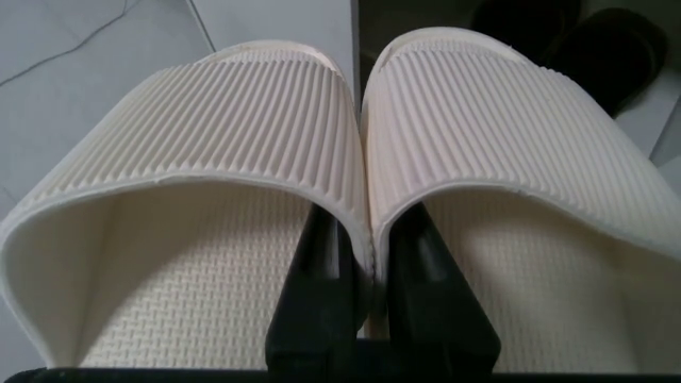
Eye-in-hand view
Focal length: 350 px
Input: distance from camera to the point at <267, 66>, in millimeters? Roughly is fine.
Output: 136 mm
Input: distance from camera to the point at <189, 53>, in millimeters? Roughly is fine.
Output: 1043 mm
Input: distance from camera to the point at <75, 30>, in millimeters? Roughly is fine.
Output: 1156 mm
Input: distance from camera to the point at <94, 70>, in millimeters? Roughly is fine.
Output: 1060 mm
